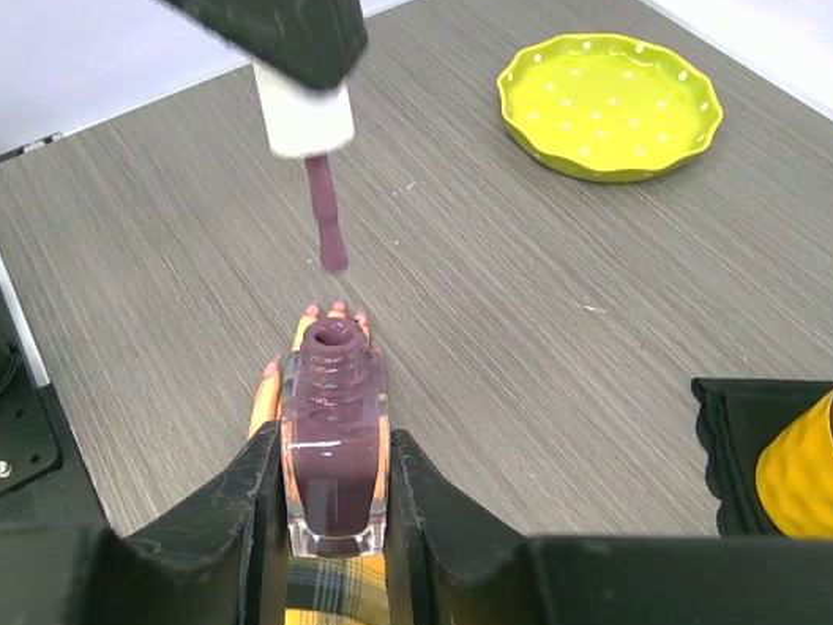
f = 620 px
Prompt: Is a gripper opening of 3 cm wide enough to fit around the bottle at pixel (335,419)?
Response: yes

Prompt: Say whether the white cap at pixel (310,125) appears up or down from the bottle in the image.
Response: up

